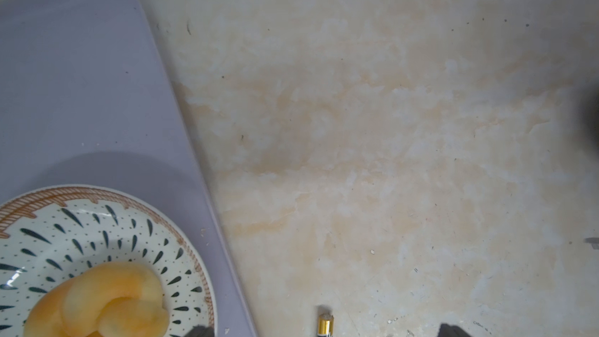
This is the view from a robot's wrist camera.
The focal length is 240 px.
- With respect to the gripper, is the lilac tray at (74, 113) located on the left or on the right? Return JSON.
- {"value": "left"}
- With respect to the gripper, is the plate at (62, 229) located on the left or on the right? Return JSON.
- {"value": "left"}
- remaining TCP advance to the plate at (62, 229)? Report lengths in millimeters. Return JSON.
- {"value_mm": 101}
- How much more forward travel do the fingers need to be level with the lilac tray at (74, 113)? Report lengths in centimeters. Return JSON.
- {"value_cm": 14.7}
